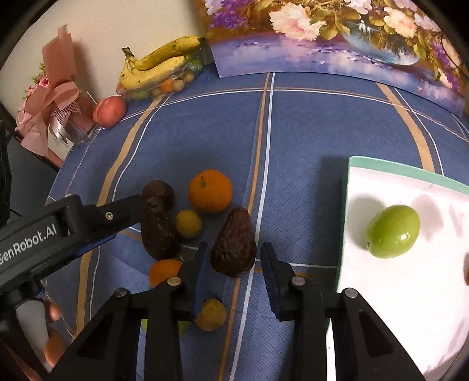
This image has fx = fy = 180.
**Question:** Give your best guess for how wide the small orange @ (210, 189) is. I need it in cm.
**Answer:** around 3.7cm

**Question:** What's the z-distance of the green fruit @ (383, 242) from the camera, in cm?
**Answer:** around 8.8cm

